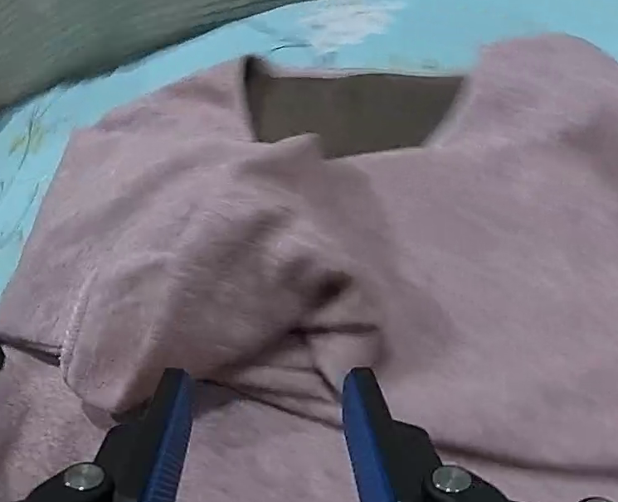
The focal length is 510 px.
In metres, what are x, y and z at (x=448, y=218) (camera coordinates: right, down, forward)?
(0.064, -0.015, 0.229)

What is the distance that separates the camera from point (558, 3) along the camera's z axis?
0.260 metres

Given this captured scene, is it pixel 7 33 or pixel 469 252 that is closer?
pixel 469 252

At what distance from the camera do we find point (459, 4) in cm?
28.6

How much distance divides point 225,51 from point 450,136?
171mm

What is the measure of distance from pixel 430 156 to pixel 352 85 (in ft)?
0.232

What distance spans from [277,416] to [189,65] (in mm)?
250

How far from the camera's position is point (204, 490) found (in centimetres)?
19.5

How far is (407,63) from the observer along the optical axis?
0.917ft

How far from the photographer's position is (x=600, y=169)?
20.3 centimetres

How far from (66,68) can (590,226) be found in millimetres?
437

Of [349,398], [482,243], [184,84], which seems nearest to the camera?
[349,398]

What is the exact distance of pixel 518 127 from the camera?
0.234m

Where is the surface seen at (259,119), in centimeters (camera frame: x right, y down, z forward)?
(-2.9, -7.8, 29.6)

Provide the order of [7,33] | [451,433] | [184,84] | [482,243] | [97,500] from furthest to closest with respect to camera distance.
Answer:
[7,33] → [184,84] → [482,243] → [451,433] → [97,500]

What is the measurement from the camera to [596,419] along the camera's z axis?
0.158 meters

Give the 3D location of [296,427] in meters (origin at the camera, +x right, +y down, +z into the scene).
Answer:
(-0.004, 0.073, 0.202)

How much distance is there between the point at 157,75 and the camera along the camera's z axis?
34.5 cm

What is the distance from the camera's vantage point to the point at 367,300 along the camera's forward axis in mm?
208

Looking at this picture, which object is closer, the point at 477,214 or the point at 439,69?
the point at 477,214

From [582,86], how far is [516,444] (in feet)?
0.584

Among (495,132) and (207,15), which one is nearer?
(495,132)

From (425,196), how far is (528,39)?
4.73 inches
